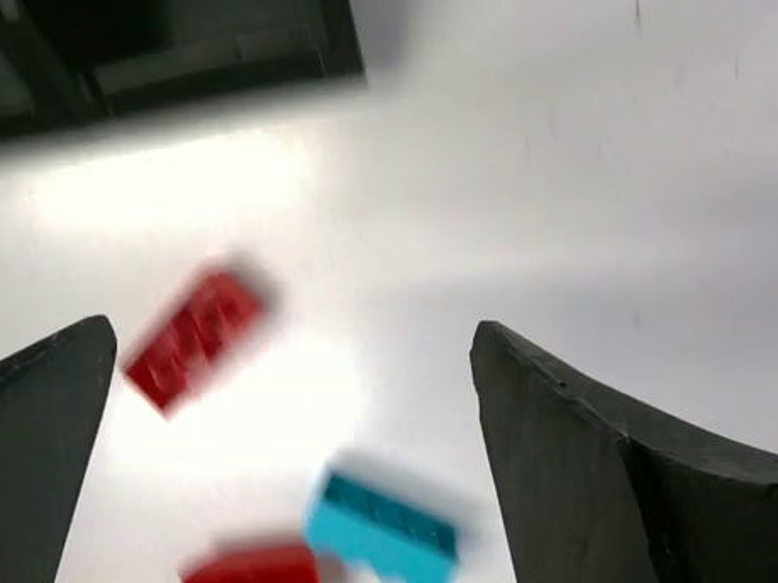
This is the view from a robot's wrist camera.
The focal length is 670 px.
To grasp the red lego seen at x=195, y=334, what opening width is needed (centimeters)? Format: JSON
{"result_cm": 3}
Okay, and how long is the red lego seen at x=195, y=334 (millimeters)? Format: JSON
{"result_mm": 68}
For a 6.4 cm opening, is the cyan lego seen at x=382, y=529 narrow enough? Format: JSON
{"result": true}
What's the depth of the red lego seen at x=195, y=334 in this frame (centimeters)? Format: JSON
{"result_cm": 29}
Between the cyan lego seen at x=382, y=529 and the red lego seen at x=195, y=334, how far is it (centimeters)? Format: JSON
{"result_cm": 11}
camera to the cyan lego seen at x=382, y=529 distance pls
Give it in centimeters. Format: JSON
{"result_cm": 27}
